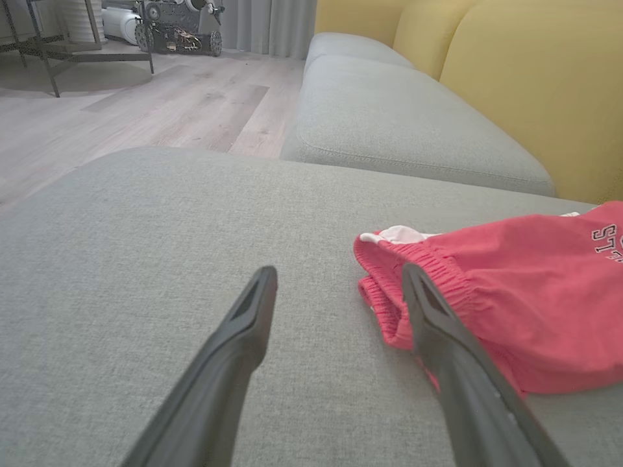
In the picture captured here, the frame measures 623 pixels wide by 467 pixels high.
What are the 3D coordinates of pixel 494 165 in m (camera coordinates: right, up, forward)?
(0.356, 0.134, 0.592)

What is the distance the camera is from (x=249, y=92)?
2091 millimetres

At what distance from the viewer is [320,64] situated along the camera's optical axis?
1.200 m

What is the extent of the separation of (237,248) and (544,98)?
0.844 m

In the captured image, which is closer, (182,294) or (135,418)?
(135,418)

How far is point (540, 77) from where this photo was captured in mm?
742

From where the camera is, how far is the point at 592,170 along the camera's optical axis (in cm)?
56.9

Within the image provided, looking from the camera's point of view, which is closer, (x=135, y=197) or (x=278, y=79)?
(x=135, y=197)

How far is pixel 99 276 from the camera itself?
0.228 metres

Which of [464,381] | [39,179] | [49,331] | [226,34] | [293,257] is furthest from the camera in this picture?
[226,34]

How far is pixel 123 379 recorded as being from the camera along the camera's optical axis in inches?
6.73

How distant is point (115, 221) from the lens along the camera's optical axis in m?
0.282

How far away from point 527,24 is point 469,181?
0.631 metres

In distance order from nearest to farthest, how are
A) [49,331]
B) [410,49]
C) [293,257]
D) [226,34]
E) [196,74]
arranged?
[49,331] < [293,257] < [410,49] < [196,74] < [226,34]

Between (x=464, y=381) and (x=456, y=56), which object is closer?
(x=464, y=381)

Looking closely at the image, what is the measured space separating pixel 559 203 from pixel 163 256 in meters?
0.478

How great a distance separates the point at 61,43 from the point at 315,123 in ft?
9.859

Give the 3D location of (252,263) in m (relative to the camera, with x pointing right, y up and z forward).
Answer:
(-0.044, -0.023, 0.245)

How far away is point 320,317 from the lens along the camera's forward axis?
209 mm

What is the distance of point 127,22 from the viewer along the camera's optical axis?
2753mm

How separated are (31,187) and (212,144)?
60.9 cm

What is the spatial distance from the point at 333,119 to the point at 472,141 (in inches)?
11.49

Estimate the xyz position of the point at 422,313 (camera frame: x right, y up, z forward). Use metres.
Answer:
(0.030, -0.021, 0.081)
